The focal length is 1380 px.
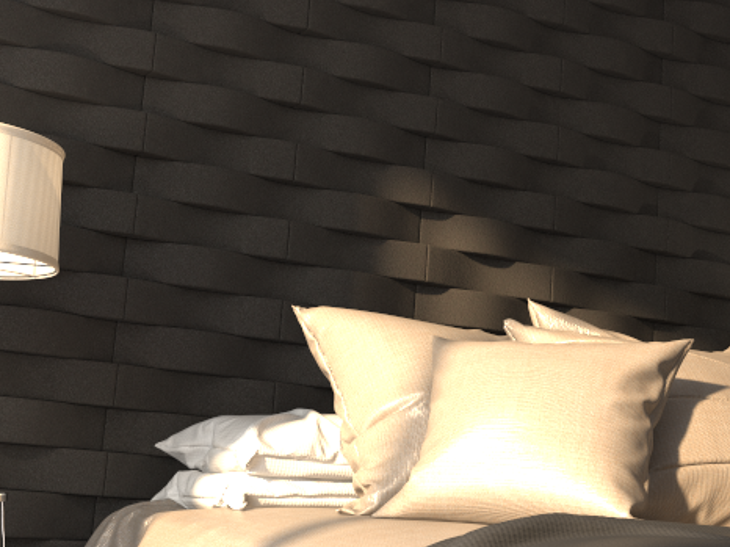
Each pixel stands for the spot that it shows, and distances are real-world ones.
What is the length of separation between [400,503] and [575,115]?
173cm

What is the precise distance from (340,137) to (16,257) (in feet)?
3.47

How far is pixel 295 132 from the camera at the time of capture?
350cm

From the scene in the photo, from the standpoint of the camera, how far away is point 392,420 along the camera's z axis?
2755mm

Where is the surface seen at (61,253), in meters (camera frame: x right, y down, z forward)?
(-0.69, -0.05, 3.13)

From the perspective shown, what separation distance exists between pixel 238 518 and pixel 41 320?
28.2 inches

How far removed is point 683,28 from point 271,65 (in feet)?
4.55

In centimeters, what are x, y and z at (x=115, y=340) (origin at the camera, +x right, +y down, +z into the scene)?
(-58, 16, 322)

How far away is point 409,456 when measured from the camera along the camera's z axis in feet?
8.82

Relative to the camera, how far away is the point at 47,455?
310cm

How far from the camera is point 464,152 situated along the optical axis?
3.71 m

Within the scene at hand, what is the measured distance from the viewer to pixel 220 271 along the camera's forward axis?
331cm

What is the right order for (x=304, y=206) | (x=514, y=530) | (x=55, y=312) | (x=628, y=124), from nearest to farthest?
(x=514, y=530) < (x=55, y=312) < (x=304, y=206) < (x=628, y=124)

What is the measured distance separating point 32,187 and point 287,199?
1.09 metres

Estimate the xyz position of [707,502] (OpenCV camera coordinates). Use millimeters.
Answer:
(638, 424, 2615)

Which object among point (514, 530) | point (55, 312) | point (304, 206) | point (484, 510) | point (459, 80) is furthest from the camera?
point (459, 80)

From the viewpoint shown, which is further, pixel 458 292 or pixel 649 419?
pixel 458 292

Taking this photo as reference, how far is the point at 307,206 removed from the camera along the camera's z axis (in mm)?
3481

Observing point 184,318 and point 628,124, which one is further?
point 628,124

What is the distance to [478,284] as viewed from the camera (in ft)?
12.2

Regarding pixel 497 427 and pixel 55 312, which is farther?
pixel 55 312

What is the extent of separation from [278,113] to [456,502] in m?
1.34

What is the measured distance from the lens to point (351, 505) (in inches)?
106
